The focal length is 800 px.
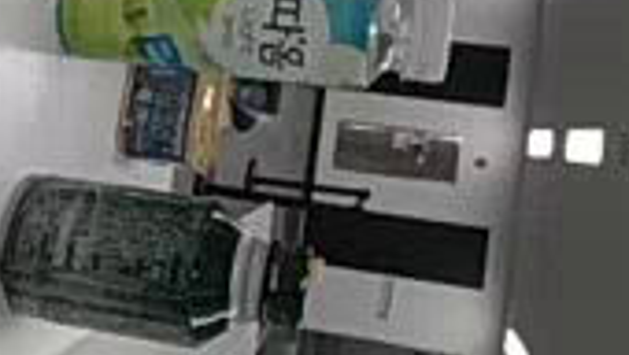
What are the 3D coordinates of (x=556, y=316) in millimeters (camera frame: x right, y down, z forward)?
(2193, 1250, 7821)

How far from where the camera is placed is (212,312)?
0.336 meters

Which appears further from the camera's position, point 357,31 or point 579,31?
point 579,31

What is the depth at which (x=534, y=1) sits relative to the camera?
986.3cm

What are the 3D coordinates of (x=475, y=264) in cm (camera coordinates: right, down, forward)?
(193.9, 104.0, 1029.4)

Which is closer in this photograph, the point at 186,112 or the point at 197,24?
the point at 197,24

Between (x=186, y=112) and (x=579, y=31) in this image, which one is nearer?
(x=186, y=112)

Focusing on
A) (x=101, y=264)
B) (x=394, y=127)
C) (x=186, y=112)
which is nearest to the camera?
(x=101, y=264)

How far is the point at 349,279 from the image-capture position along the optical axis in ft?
34.427

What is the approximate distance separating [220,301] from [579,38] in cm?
828.6

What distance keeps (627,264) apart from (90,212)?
6059 mm

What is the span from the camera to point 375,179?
10420 mm

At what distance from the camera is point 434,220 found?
10.338m

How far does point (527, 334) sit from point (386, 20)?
9020 mm

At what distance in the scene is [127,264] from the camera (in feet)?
1.081

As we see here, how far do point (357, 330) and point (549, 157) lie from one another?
3311mm

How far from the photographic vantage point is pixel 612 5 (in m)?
6.991

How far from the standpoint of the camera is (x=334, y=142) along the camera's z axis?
1046.2 centimetres

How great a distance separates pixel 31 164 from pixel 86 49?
2.38 inches

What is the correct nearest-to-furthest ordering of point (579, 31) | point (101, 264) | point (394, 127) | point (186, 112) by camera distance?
point (101, 264), point (186, 112), point (579, 31), point (394, 127)

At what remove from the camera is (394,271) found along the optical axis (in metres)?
10.425

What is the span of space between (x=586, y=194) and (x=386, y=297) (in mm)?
3806

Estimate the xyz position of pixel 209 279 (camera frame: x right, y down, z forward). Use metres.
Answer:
(-0.044, 0.041, 0.332)
